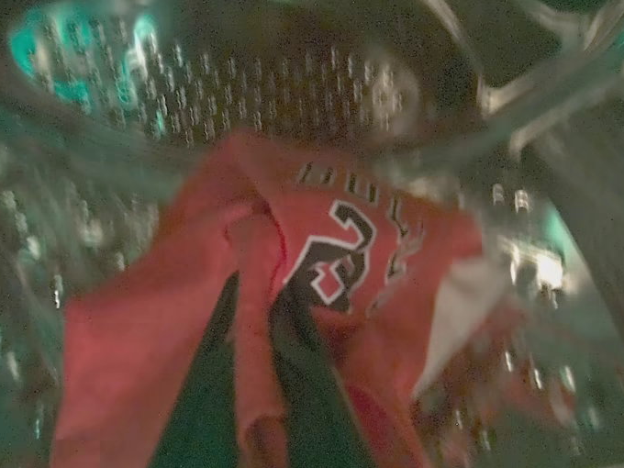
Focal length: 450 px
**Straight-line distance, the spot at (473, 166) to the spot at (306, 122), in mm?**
About 124 mm.

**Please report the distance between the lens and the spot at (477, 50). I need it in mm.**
About 286 mm.

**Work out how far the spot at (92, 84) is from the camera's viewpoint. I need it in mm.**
286 mm or so.

